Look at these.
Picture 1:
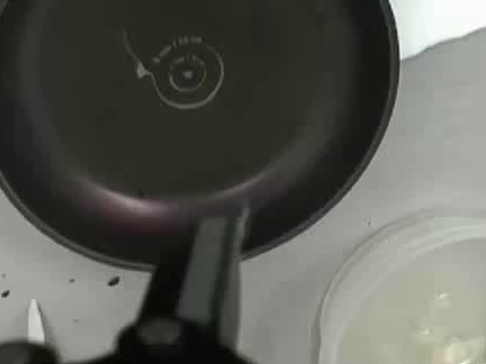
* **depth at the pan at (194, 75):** 25.6 inches
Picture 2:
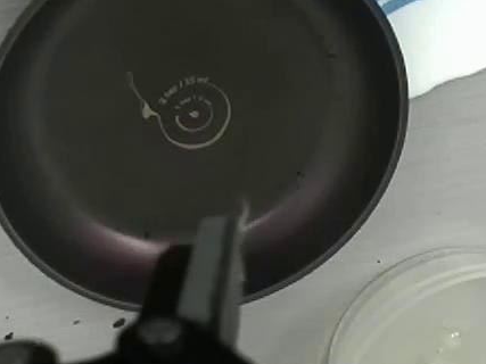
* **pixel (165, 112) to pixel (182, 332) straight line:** 20.8 inches
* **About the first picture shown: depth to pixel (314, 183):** 26.4 inches
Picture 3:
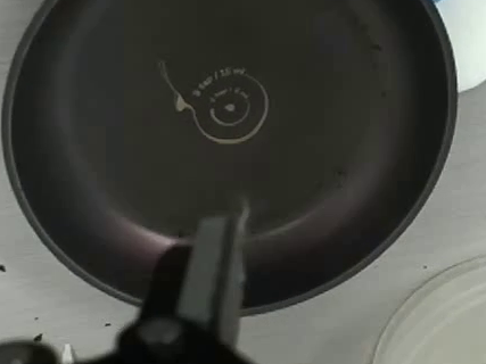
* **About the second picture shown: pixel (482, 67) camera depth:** 25.7 inches
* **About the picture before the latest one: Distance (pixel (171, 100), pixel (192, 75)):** 1.0 inches
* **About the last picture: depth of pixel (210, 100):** 23.8 inches
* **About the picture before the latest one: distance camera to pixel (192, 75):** 24.6 inches
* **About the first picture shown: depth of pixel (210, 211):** 27.8 inches
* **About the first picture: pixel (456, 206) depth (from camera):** 30.7 inches
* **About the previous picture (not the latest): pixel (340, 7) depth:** 22.8 inches
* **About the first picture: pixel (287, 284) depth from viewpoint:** 31.1 inches
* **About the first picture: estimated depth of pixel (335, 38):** 24.9 inches
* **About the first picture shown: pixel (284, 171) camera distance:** 27.2 inches
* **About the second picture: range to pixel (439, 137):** 27.6 inches
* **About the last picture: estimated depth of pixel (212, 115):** 24.0 inches
